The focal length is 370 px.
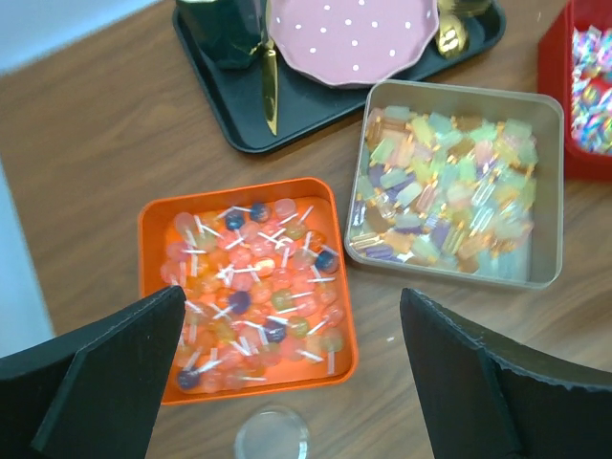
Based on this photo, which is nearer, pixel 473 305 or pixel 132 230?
pixel 473 305

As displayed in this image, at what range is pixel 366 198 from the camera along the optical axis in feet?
1.264

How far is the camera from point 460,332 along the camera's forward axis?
0.317ft

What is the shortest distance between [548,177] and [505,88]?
5.04 inches

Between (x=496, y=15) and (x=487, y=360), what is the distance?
0.466 m

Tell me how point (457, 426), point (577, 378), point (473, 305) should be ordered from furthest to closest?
point (473, 305)
point (457, 426)
point (577, 378)

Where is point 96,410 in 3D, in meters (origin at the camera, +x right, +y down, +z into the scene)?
(-0.050, 0.041, 0.085)

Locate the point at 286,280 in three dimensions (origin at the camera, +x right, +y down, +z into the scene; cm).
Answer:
(-2.6, 4.8, 37.5)

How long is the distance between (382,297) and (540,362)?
11.71 inches

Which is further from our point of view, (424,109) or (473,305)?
(424,109)

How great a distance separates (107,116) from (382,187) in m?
0.336

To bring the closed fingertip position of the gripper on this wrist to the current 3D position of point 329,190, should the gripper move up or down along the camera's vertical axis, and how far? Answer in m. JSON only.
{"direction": "up", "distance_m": 0.063}

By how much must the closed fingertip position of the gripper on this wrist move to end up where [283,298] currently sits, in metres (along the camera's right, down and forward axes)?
(-0.020, 0.041, 0.222)

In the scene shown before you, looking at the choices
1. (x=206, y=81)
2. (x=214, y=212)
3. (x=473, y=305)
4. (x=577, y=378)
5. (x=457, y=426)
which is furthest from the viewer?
(x=206, y=81)

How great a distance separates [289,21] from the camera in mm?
444

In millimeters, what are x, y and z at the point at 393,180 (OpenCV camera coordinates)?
(84, -54, 387)

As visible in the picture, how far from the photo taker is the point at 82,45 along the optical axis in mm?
471

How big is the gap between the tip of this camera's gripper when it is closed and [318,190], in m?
0.236

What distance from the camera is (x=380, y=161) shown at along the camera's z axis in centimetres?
39.1

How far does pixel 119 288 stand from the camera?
1.286 feet

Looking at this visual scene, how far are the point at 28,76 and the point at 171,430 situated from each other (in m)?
0.460

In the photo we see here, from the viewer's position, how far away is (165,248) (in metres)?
0.389

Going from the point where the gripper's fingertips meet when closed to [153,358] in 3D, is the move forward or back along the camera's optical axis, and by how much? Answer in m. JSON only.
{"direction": "back", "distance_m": 0.031}

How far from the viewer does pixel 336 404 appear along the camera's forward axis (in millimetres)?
351

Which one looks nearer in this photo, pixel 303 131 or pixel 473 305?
pixel 473 305

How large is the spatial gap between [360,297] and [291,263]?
77 millimetres

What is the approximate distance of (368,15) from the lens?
440 millimetres
